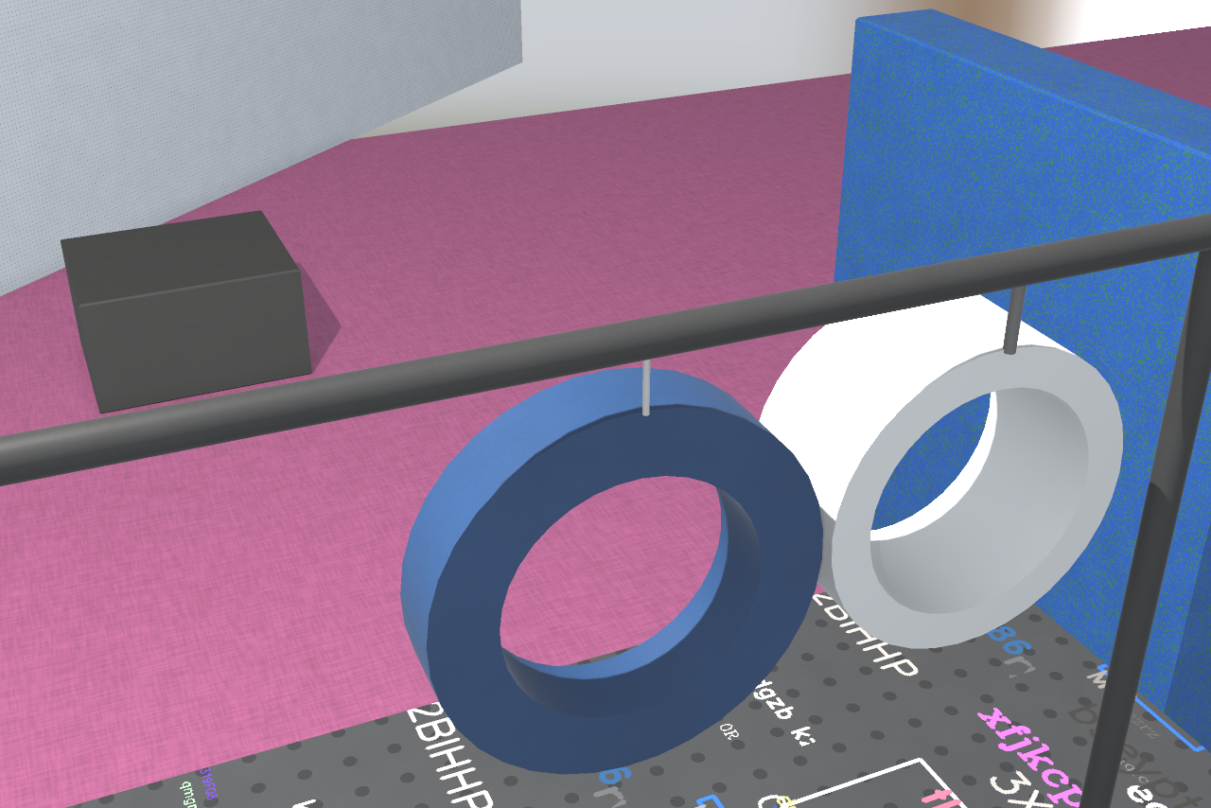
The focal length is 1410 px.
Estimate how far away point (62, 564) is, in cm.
243.0
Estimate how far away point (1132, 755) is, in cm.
65.6
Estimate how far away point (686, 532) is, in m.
2.515
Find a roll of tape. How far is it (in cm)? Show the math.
Pixel: (549, 480)
Endpoints: (458, 728), (752, 416)
Apparent size = √((752 − 458)² + (728 − 416)²) = 429 px
True size ≈ 11.2 cm
Distance from the camera = focal length × true size / apparent size = 1410 × 11.2 / 429 = 36.8 cm
